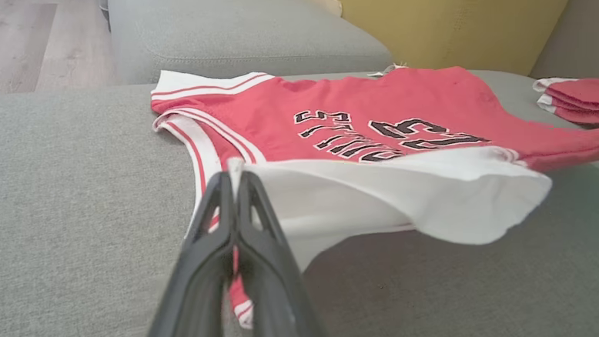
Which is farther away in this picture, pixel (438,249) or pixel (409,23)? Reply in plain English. Measured from the camera, the farther of pixel (438,249) and pixel (409,23) is pixel (409,23).
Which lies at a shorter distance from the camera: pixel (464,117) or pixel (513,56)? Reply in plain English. Of pixel (464,117) and pixel (513,56), the camera is closer to pixel (464,117).
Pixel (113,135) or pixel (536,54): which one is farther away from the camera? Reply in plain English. As for pixel (113,135) and pixel (536,54), the farther away is pixel (536,54).
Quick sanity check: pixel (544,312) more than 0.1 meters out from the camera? yes
